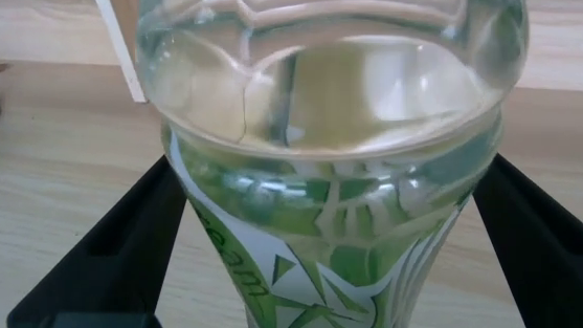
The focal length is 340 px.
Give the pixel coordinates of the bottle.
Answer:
[332,114]

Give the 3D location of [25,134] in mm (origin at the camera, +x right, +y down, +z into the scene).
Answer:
(-256, -28, 339)

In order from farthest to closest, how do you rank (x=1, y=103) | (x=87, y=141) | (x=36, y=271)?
(x=1, y=103) → (x=87, y=141) → (x=36, y=271)

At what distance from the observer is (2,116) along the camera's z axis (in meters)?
0.380

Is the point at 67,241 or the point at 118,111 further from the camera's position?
the point at 118,111

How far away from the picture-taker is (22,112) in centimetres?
38.3

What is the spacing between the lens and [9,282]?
0.203 m

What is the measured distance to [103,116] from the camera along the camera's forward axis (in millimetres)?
350

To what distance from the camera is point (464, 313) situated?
16.4cm

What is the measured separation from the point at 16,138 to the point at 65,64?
0.637 feet

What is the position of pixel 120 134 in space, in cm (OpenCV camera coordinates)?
(-15.5, -2.7, 31.7)

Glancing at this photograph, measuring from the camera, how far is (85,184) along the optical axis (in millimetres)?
264

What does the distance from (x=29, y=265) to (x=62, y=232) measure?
2.6 centimetres

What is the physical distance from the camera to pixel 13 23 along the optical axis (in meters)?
0.508

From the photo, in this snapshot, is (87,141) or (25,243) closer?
(25,243)

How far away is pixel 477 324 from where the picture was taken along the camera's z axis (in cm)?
16.0

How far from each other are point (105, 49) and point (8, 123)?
0.513 ft

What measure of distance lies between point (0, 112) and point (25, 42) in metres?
0.192
